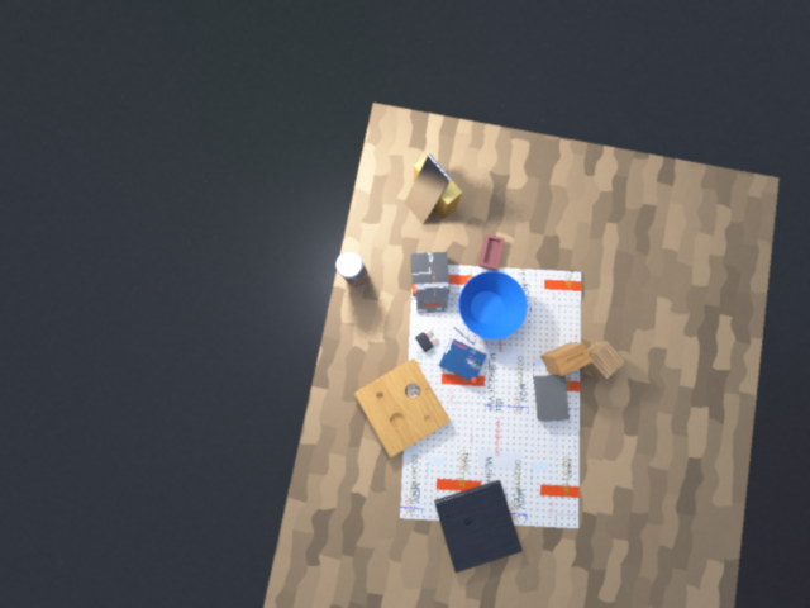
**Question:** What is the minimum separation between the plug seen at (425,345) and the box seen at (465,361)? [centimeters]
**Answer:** 2.4

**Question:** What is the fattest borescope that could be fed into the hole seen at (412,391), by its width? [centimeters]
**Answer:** 3.5

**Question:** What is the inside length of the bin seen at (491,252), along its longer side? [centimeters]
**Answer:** 6.0

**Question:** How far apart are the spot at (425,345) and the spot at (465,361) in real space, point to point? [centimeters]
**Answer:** 9.3

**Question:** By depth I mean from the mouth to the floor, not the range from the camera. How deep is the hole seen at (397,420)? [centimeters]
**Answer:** 0.8

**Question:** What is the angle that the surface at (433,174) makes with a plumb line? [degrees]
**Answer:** 21

